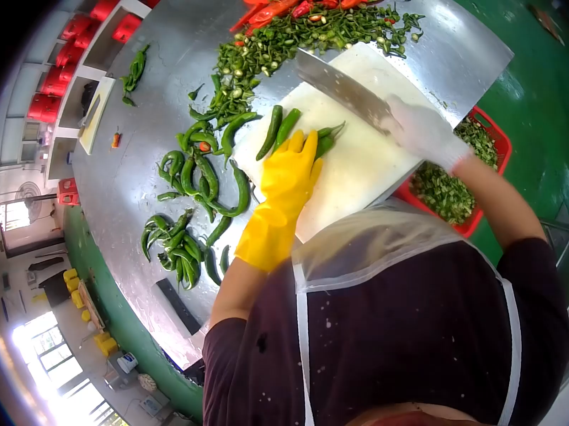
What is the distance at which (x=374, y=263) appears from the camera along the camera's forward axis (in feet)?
0.630

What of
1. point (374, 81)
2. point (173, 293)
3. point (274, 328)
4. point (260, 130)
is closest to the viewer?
point (274, 328)

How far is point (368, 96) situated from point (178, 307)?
31.76 inches

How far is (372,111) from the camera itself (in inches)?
12.46

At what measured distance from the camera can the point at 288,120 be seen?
1.473ft

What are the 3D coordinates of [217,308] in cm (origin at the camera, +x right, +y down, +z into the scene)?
(-11.1, 15.2, 31.7)

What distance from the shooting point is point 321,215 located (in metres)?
0.469

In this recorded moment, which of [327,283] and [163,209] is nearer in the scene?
[327,283]

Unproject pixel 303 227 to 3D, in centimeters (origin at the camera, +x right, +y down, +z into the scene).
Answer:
(4.3, 3.3, 48.8)

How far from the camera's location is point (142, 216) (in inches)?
27.44

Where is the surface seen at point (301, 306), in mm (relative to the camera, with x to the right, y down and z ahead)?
(15, 92, 200)

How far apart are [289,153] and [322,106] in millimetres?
159

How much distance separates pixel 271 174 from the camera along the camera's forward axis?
39.6 cm

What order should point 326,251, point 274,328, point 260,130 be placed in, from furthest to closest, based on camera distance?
point 260,130 > point 326,251 > point 274,328

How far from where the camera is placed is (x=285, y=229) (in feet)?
1.225

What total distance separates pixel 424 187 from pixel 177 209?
3.138ft

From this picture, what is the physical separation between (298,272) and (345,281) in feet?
0.187

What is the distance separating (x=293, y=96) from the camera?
453 millimetres

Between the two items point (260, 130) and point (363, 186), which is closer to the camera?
point (363, 186)

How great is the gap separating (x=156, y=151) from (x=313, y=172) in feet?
1.894

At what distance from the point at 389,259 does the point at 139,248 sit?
0.888m

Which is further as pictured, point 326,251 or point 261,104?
point 261,104

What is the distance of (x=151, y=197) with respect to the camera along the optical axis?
0.668 meters
